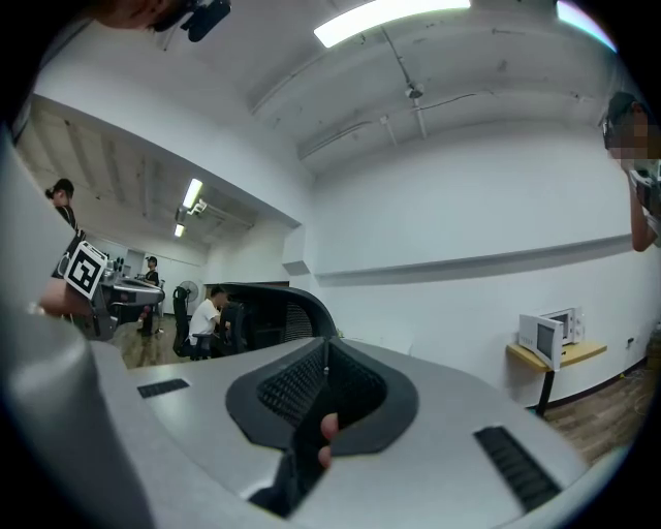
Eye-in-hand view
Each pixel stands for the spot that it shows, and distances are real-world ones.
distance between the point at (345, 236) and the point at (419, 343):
141 cm
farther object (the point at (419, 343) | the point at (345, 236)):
the point at (345, 236)
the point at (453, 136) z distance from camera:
129 cm
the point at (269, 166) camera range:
169 cm
